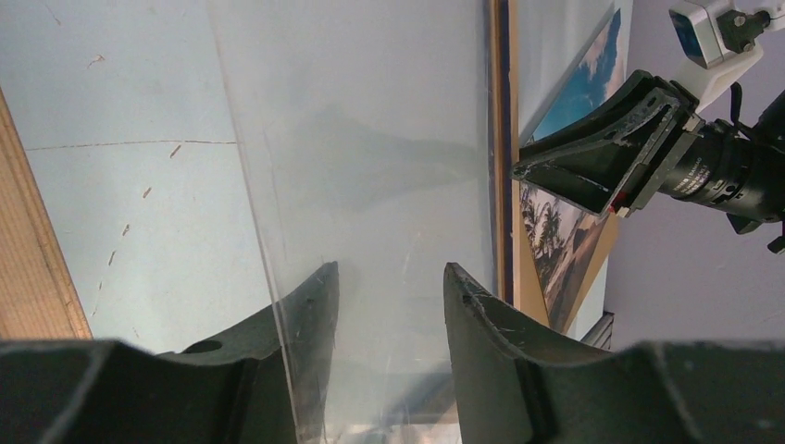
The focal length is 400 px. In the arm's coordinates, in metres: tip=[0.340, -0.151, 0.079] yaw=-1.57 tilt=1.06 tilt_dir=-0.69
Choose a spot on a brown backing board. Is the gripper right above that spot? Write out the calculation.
Brown backing board: at (42, 314)
Where the gripper would land: (281, 247)
Error right in the picture ≈ -0.092 m
Error up in the picture ≈ -0.007 m
Picture right, in the arm's axes = (cos(yaw), sin(yaw)) = (cos(-1.57), sin(-1.57)) = (0.001, -1.000)
Picture up, in the arm's axes = (-sin(yaw), cos(yaw)) = (1.000, 0.001)
Move = error right × picture right + error up × picture up = -0.092 × (0.001, -1.000) + (-0.007) × (1.000, 0.001) = (-0.007, 0.092) m
Goal = tip + move = (0.340, -0.151) + (-0.007, 0.092) = (0.333, -0.059) m
Distance to move = √((-0.007)² + 0.092²) = 0.092 m
Lined up (within 0.02 m)? 0.092 ≥ 0.02, so no
